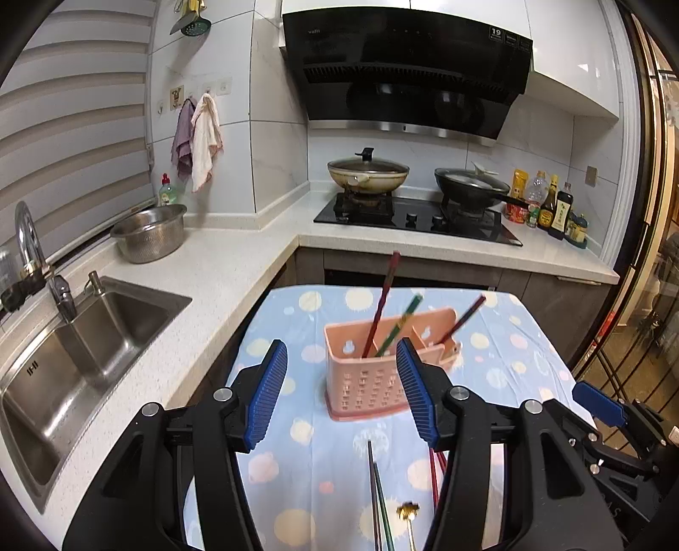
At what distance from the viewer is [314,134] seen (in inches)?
45.58

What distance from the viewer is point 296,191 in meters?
1.108

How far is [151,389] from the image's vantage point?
0.284m

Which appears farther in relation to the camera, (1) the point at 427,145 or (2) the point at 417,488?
(1) the point at 427,145

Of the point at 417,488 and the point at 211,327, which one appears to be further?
the point at 211,327

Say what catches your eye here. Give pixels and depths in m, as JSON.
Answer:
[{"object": "pink holder", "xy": [365, 381], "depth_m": 0.294}]

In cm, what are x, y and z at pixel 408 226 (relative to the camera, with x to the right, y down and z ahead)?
(22.9, -16.1, 84.8)

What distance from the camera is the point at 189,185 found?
2.527 feet

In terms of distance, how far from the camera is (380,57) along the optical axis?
66.7 centimetres

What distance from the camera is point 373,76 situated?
79.2cm

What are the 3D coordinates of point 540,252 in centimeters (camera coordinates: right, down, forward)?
(72.3, -8.0, 73.6)

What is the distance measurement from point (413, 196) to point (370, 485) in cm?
119.7

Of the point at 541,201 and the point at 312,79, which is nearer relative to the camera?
the point at 312,79

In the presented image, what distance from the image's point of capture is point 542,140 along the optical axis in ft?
2.985

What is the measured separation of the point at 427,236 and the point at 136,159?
1075 mm

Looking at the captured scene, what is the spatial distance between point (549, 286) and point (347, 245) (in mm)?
744

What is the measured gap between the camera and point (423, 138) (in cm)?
107.2

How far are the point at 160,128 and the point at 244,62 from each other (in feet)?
1.333
